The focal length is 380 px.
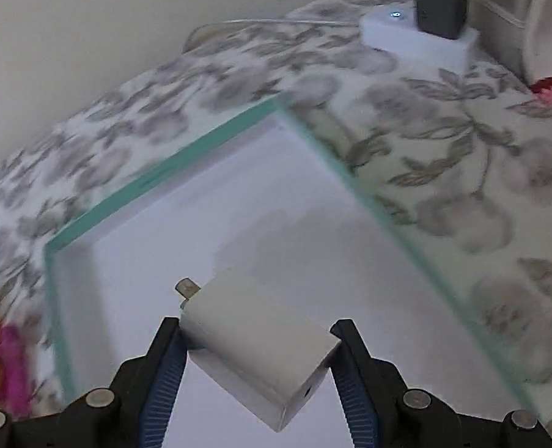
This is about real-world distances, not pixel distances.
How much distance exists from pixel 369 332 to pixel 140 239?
0.189 m

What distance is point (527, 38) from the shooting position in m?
0.261

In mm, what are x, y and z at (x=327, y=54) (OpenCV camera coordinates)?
(55, -175, 359)

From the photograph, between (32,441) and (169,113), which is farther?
(169,113)

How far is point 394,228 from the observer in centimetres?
20.8

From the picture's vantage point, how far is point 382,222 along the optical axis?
218 mm

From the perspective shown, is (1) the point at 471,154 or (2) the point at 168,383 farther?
(1) the point at 471,154

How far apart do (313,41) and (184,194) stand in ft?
0.746

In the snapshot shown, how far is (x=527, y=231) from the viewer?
0.209 meters

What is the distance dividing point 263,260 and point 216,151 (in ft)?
0.351

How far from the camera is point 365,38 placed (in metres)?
0.346

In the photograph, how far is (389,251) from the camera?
0.227 meters

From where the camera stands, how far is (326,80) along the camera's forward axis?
1.101 feet

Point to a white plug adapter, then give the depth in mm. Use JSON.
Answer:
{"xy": [260, 357], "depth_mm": 98}

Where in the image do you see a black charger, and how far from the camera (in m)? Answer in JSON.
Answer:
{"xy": [420, 26], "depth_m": 0.294}

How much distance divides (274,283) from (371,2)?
1.230ft

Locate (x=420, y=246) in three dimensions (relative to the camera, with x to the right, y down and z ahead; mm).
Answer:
(92, 14, 227)

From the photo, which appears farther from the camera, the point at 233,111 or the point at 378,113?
the point at 233,111

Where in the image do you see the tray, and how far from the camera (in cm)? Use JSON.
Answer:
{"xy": [149, 178], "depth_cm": 29.1}

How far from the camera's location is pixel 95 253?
294 millimetres
